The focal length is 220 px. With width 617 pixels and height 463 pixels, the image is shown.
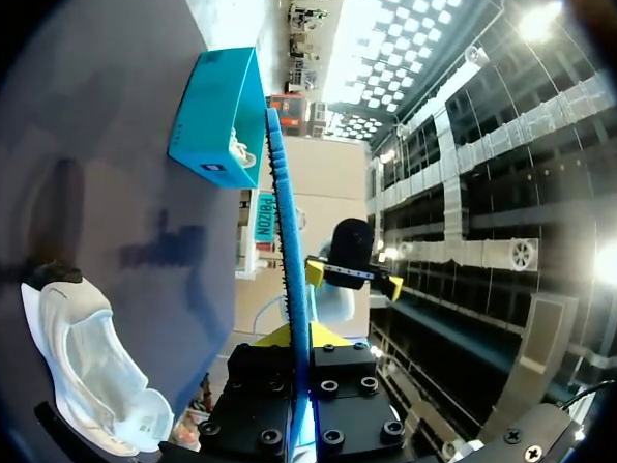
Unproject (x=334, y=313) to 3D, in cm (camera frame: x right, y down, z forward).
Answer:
(6.3, 19.3, 49.0)

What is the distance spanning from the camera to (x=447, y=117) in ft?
14.417

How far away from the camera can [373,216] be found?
25.413ft

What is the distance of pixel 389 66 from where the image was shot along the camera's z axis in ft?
15.670

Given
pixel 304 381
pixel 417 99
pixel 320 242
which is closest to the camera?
pixel 304 381

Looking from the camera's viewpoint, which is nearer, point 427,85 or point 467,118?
point 467,118

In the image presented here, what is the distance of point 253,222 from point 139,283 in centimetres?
152.1

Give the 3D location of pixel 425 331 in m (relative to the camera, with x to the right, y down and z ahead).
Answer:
(3.114, 2.605, 4.726)

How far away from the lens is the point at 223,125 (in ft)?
1.194

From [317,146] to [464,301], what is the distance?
4660 millimetres

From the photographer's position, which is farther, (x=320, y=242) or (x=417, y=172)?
(x=417, y=172)

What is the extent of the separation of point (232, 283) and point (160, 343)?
0.621m

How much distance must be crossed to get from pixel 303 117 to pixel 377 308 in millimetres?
6151

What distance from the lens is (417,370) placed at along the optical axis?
4647 millimetres

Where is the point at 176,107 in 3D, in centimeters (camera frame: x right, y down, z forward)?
(-27.6, -26.7, 34.7)

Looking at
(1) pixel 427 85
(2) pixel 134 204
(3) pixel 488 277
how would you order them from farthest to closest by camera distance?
(1) pixel 427 85
(3) pixel 488 277
(2) pixel 134 204

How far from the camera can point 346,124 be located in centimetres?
708.9

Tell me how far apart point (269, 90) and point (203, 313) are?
594.6 centimetres

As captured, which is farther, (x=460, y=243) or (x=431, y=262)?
(x=431, y=262)

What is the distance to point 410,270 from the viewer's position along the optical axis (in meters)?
6.006

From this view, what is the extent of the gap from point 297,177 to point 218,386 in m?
2.759

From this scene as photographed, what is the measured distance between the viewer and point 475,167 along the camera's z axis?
3.773 metres

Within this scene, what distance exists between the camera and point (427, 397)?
12.982 ft
